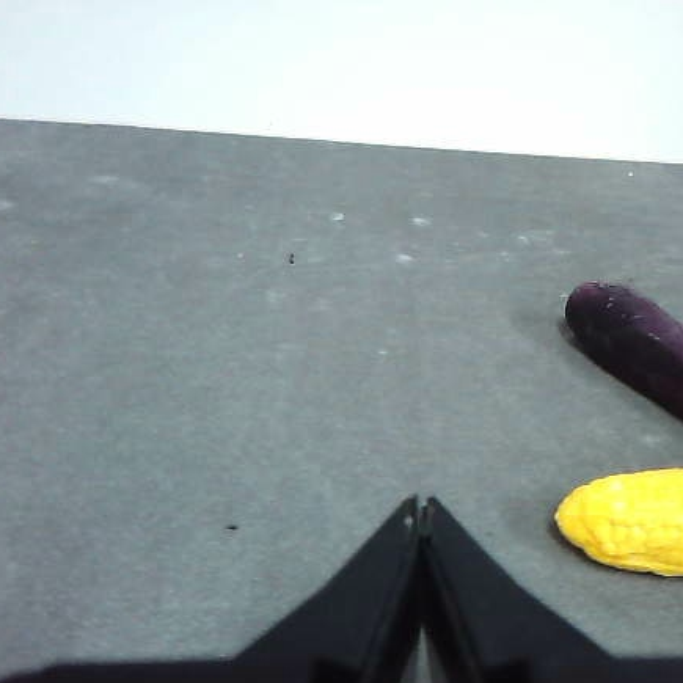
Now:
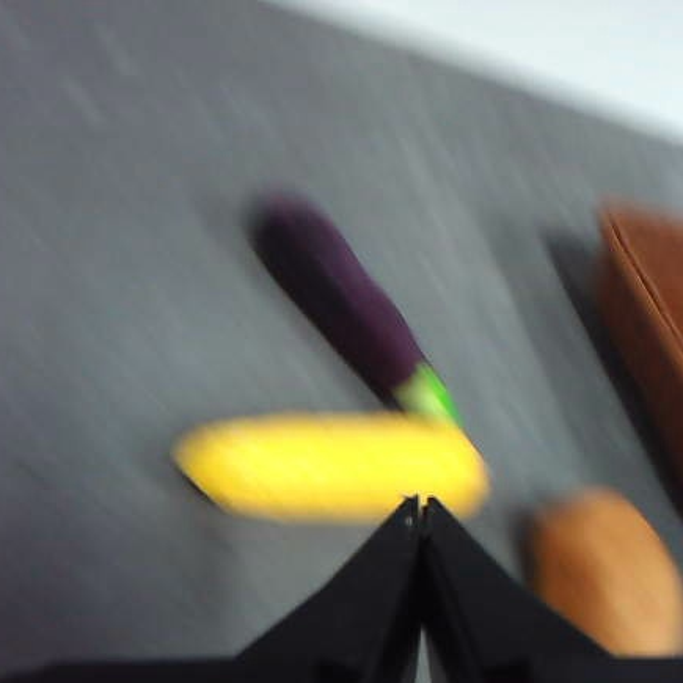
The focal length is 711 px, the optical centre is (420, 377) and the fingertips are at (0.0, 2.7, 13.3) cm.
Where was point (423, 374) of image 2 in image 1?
out of view
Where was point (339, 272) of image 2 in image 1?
[664, 334]
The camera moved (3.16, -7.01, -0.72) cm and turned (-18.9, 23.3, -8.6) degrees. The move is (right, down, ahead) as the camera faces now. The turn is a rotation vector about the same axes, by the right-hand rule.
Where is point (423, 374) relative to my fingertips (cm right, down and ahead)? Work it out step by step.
Same point in image 1: out of view, so can't triangulate
Depth by eye ~ 36.2 cm
Right of the camera = (x - centre x) * depth / focal length = (423 - 420) * 36.2 / 711 = 0.2 cm
Down from the camera = (y - centre y) * depth / focal length = (374 - 377) * 36.2 / 711 = -0.2 cm
From the fingertips = (right, down, depth) - fingertips = (0.2, -0.2, 36.2) - (0.0, 2.7, 13.3) = (0.2, -2.9, 22.9) cm
Between the fingers? no
